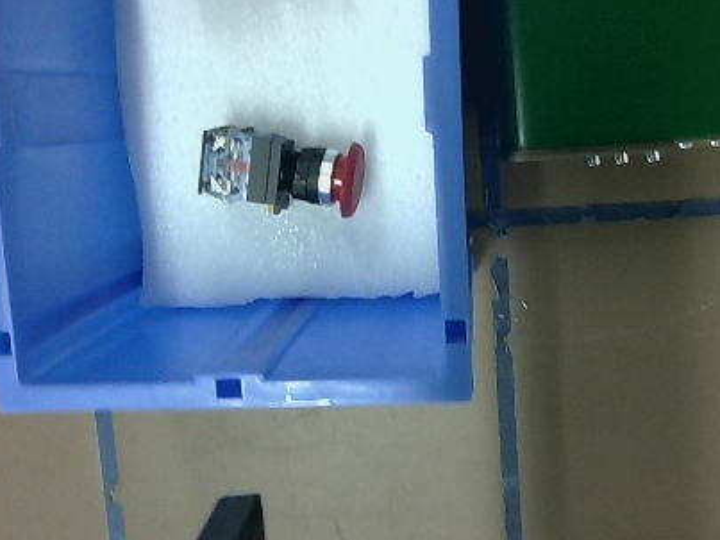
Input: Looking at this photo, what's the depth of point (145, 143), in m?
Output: Around 0.443 m.
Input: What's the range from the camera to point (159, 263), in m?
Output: I'd estimate 0.453 m.
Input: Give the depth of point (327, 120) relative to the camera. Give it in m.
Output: It's roughly 0.427 m from the lens.
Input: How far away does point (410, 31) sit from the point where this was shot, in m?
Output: Close to 0.413 m.
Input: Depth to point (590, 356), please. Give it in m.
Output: Maybe 0.442 m.
